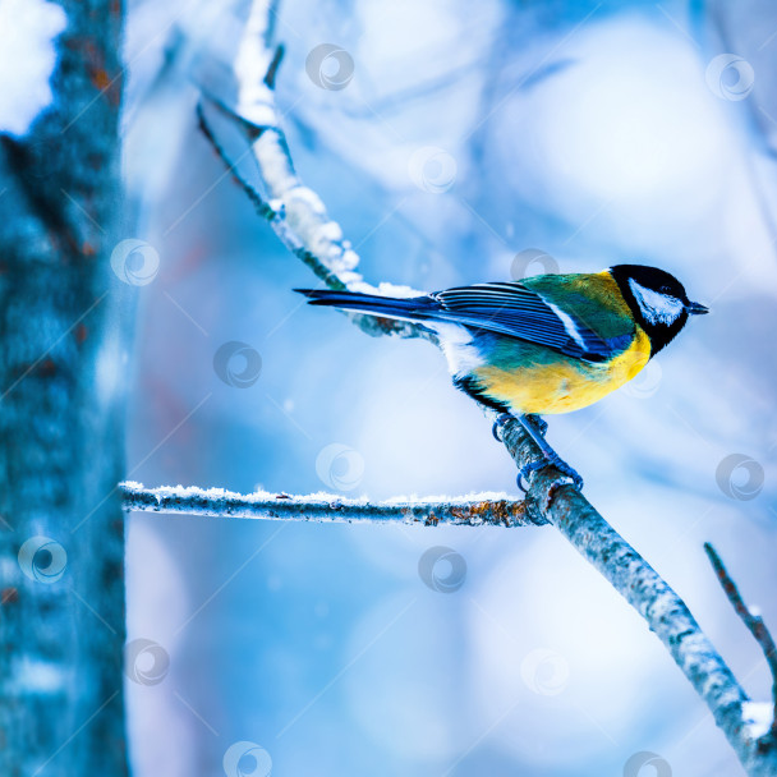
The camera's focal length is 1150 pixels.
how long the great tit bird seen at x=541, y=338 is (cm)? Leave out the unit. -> 14.8
